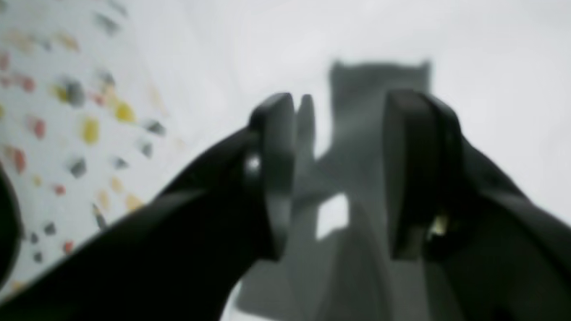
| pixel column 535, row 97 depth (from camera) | 0.119 metres |
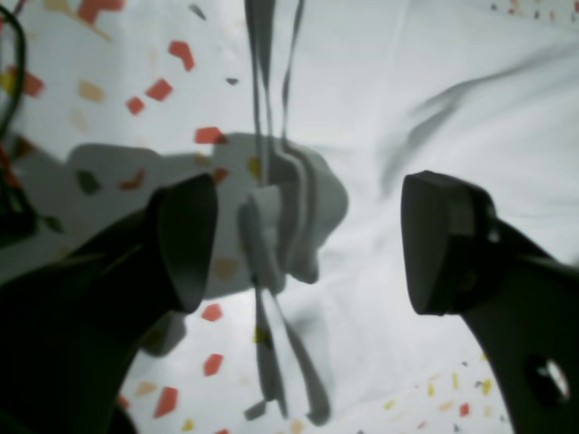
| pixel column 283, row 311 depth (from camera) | 0.175 metres |
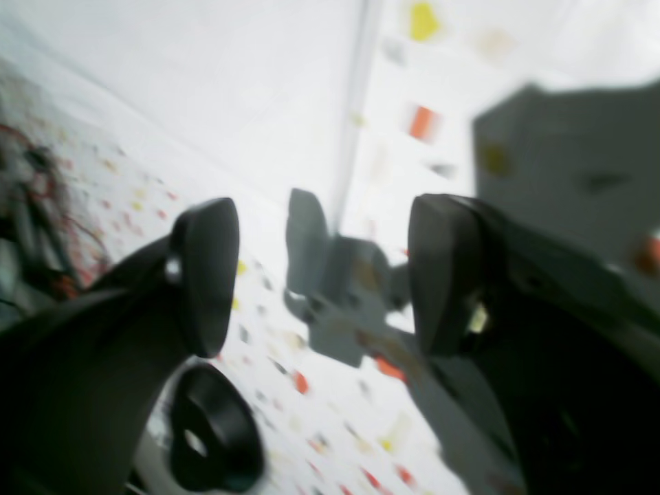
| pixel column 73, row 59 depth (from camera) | 0.233 metres |
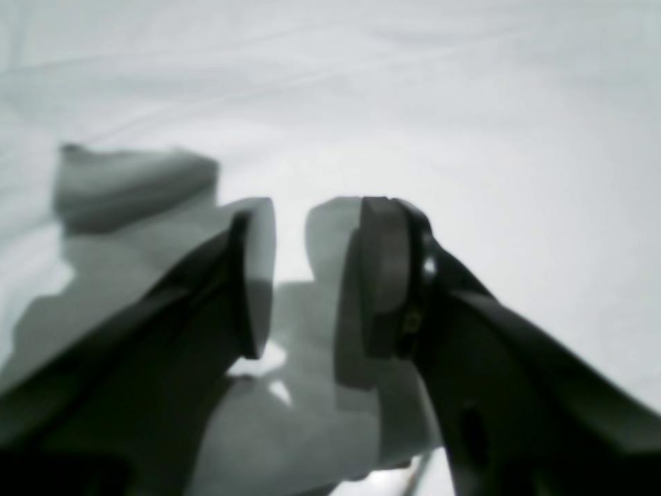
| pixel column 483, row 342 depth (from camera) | 0.069 metres |
